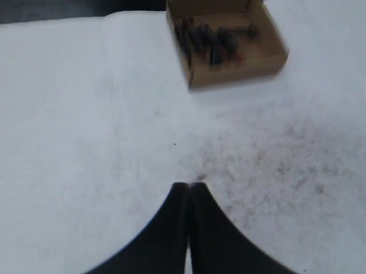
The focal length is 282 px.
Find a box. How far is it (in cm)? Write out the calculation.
Pixel: (240, 72)
Opposite edges: (178, 45), (276, 27)
Size in pixels = √((276 - 178)² + (45 - 27)²) = 100 px
Real size ≈ 16.1 cm
Depth = focal length · real size / size in pixels = 282 · 16.1 / 100 = 45.4 cm
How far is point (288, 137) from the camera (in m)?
0.423
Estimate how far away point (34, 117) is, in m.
0.399
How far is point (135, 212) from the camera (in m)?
0.349
